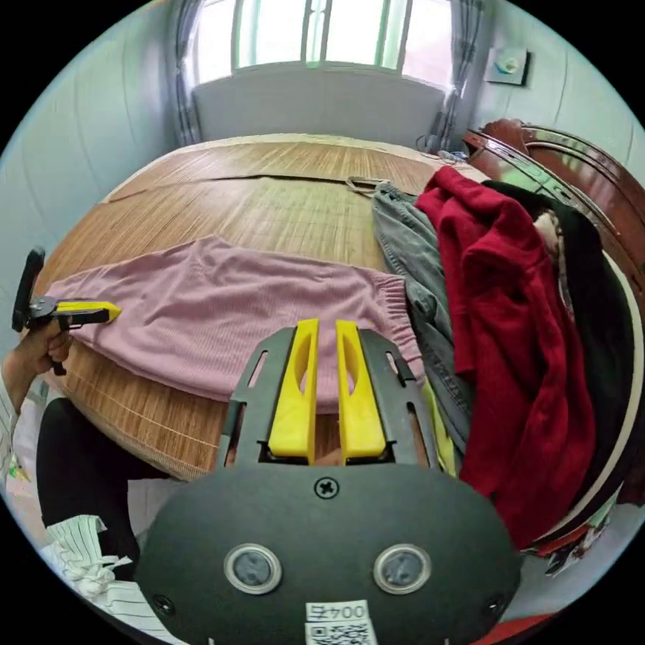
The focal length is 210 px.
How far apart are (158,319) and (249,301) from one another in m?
0.20

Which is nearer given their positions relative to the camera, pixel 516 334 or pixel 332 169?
pixel 516 334

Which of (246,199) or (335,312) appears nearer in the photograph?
(335,312)

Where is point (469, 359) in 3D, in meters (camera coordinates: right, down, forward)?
(0.219, 0.053, 0.258)

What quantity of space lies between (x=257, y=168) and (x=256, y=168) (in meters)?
0.02

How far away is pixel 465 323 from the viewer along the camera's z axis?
28.1 centimetres

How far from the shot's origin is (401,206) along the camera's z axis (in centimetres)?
45.8

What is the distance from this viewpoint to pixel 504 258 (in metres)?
0.23

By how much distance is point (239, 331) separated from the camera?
358 millimetres

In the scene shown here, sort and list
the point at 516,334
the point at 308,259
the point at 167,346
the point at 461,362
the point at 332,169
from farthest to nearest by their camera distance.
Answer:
the point at 332,169 > the point at 308,259 > the point at 167,346 > the point at 461,362 > the point at 516,334

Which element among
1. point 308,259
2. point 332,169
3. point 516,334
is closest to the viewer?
point 516,334

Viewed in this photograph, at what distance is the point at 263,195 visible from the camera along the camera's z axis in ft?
2.19

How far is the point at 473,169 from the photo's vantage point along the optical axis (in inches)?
43.49

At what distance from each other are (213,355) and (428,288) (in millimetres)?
405

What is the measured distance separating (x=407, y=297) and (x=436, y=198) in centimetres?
35.0

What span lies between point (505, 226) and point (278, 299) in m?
0.44

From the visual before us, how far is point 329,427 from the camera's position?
293 millimetres

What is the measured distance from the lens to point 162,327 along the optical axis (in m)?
0.35

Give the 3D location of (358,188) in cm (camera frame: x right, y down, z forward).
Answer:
(13.8, -53.2, 71.7)

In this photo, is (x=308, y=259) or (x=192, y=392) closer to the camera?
(x=192, y=392)

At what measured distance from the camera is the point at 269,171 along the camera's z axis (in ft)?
2.60

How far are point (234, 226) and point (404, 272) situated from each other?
49.5 centimetres

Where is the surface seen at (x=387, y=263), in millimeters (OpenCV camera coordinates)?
(150, -137, 455)
